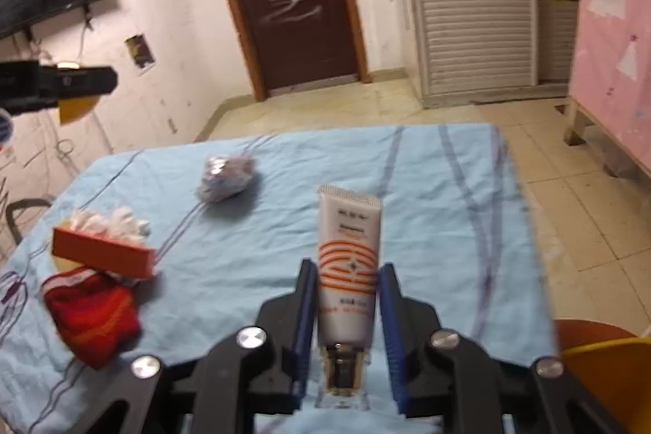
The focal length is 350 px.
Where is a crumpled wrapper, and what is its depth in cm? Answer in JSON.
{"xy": [227, 178], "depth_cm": 28.7}
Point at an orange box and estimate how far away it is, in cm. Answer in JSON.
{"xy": [103, 254], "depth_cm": 21.4}
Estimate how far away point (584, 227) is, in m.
1.096
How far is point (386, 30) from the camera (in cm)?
230.8
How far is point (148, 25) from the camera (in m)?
1.624
